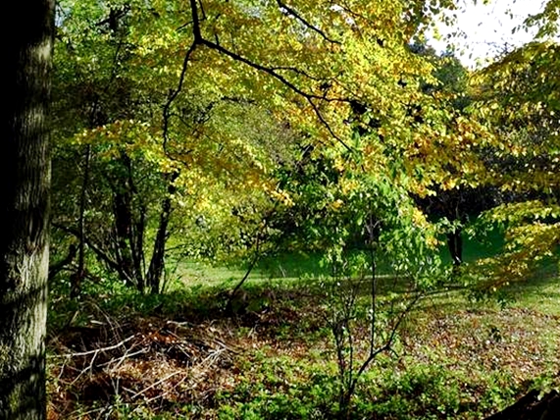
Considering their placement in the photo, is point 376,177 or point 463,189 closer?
point 376,177

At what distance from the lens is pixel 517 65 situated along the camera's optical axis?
572cm

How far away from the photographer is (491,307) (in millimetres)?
13096

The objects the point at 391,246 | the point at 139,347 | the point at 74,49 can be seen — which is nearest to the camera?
the point at 391,246

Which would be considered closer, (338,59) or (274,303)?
(338,59)

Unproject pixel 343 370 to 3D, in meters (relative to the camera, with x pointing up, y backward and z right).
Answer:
(-1.52, -5.20, 0.61)

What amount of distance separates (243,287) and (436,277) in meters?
5.81

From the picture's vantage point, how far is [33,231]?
8.38 feet

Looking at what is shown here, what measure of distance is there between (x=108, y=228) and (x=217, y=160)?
448cm

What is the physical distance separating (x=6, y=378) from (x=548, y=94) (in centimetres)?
455

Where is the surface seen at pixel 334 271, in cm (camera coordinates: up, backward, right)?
(-63, -566, 57)

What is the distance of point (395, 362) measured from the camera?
7.26m

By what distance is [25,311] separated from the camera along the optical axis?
2.54 meters

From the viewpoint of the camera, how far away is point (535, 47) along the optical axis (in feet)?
17.4

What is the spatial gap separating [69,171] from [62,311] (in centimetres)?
290

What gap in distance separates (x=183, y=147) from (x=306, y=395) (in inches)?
135

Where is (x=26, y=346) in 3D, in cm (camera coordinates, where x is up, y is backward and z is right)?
(-60, -256, -110)

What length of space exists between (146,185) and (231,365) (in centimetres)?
465

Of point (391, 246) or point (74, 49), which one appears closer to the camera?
point (391, 246)

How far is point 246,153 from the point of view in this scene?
8.65 m

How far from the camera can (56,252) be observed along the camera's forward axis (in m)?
10.6

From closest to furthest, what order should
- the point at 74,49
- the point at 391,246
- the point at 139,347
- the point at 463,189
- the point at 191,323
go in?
the point at 391,246 → the point at 139,347 → the point at 191,323 → the point at 74,49 → the point at 463,189

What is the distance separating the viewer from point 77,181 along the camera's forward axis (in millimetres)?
9259
